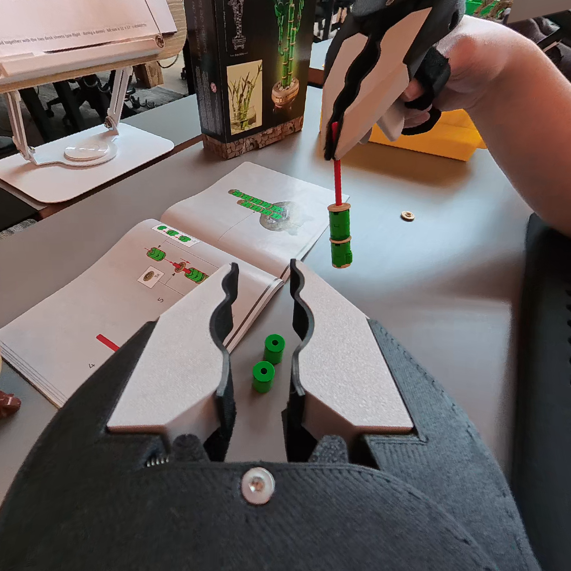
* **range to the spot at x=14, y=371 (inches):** 8.0
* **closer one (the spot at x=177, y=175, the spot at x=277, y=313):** spot at x=277, y=313
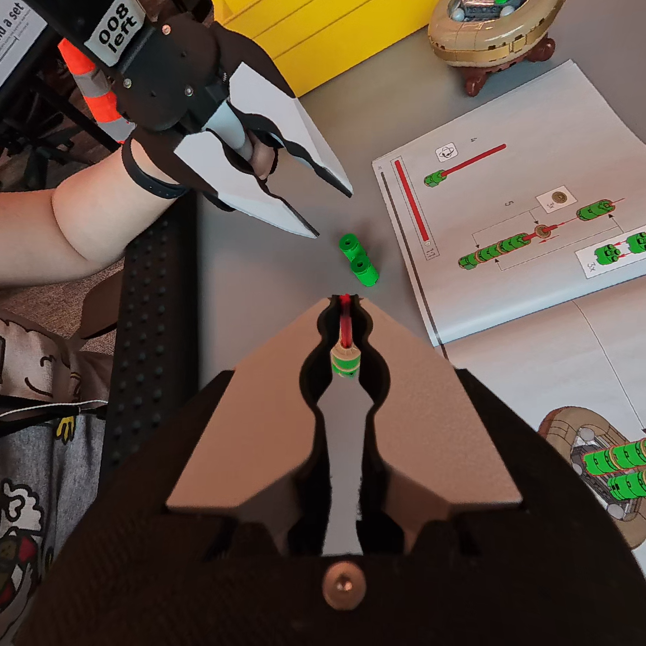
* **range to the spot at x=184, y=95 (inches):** 9.2
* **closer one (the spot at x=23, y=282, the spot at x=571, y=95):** spot at x=571, y=95
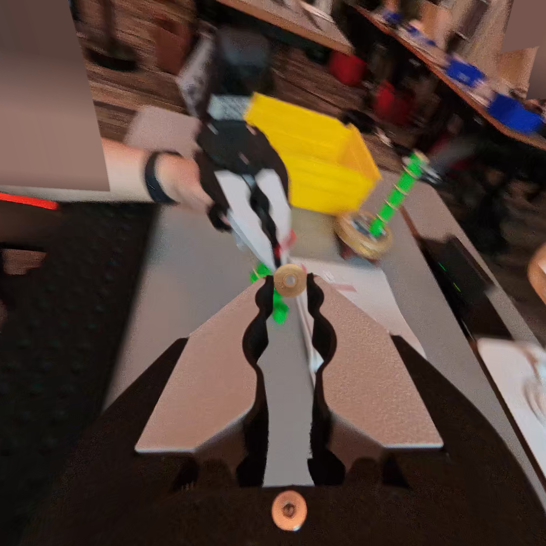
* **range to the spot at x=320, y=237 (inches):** 21.5
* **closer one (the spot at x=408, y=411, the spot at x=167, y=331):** spot at x=408, y=411
